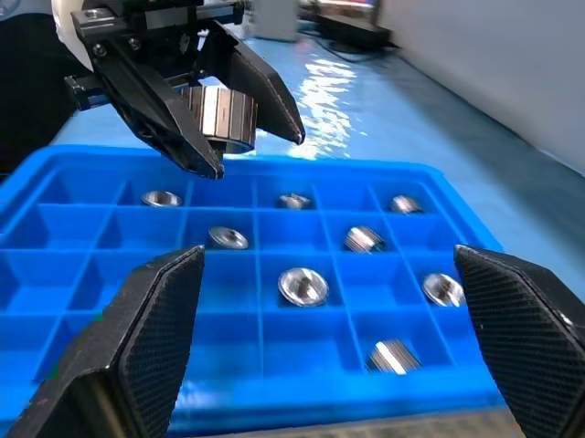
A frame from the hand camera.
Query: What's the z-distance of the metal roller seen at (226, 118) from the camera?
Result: ~0.135 metres
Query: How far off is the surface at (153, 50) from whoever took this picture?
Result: ~0.159 metres
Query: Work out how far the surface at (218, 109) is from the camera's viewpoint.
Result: ~0.134 metres
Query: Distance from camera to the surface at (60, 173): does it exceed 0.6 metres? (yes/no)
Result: no
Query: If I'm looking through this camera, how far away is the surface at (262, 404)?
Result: ~0.142 metres
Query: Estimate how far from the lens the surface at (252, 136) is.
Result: ~0.149 metres
